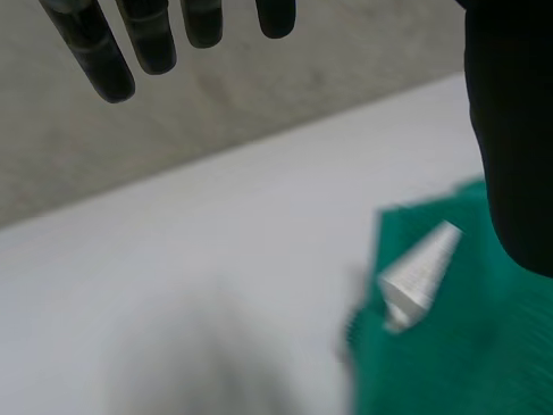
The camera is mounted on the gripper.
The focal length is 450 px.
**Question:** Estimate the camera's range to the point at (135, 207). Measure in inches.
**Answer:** 23.7 inches

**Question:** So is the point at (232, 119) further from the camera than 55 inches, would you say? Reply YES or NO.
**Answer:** NO

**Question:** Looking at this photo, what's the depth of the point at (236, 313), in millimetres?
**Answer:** 382 millimetres

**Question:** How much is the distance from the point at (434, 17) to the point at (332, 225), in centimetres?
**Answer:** 55.7 centimetres

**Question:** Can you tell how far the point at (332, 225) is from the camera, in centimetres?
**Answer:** 47.2 centimetres

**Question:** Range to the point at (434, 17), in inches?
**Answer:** 32.0 inches

